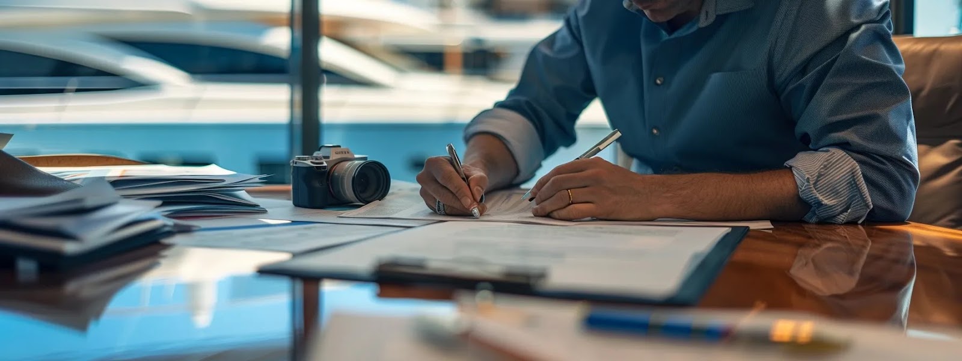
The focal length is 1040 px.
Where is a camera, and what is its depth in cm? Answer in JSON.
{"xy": [337, 178], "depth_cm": 124.2}
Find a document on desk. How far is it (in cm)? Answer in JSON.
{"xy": [541, 248], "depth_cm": 86.0}
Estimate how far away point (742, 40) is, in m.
1.359
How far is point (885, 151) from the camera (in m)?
1.170
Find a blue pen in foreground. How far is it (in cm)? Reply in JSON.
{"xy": [715, 330], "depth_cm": 56.4}
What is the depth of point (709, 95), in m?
1.402
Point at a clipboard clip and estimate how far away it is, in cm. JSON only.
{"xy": [460, 274], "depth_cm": 72.5}
